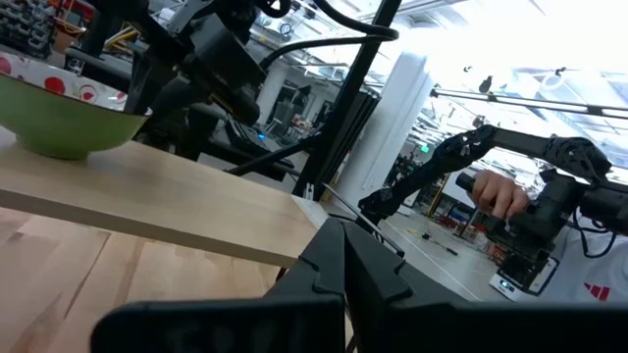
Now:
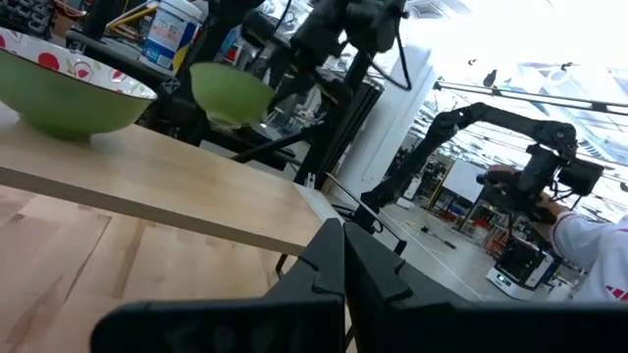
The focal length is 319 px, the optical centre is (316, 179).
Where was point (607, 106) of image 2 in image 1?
[603, 109]
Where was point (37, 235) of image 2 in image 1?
[36, 254]
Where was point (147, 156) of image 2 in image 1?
[145, 172]
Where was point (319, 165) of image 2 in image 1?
[317, 175]
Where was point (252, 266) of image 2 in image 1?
[252, 281]
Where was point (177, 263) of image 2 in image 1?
[176, 278]
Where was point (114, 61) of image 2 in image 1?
[112, 77]
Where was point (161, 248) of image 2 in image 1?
[160, 263]
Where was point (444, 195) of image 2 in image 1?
[444, 201]
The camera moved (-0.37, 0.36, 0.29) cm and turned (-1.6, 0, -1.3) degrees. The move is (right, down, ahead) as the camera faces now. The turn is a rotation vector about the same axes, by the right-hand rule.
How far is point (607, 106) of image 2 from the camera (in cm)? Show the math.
In image 1: (603, 109)
Lens distortion: small
With the camera's turn undone = (603, 109) rotated by (1.6, 0, 1.3) degrees = (606, 106)
Shift in x = 606 − 607 = -1 px, too small to triangulate
Depth ≈ 350.9 cm
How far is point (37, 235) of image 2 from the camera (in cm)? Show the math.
In image 1: (36, 254)
Lens distortion: small
With the camera's turn undone = (36, 254) rotated by (1.6, 0, 1.3) degrees = (36, 238)
Shift in y = 238 − 235 = 3 px, too small to triangulate
Depth ≈ 34.4 cm
